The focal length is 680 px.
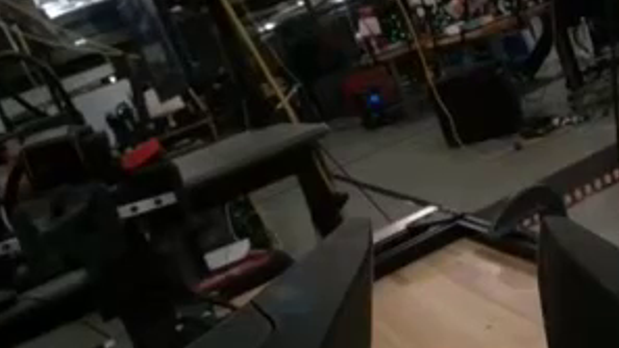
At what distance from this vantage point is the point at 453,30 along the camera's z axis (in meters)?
5.02

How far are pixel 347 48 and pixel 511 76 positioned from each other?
1.35 metres

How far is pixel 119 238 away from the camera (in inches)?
22.66

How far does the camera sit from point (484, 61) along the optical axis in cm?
463.8

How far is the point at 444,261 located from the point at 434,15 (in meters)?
4.63

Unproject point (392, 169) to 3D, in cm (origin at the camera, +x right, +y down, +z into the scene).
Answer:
(60.1, -3.3, 477.6)

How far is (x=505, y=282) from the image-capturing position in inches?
25.75

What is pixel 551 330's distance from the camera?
9.7cm

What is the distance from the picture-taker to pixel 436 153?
4792 mm

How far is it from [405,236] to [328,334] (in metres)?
0.79

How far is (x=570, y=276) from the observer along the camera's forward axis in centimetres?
8.7

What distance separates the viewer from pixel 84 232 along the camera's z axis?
1.780 ft

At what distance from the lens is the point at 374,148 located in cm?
530.3

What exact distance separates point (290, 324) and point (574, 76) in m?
4.80

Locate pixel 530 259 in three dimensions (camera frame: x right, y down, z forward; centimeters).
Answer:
(22.2, 8.6, 66.6)

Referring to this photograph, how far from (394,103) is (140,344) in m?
4.86

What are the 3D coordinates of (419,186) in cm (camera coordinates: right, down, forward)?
(68.6, 7.4, 412.6)

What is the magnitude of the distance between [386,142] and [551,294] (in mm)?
5296
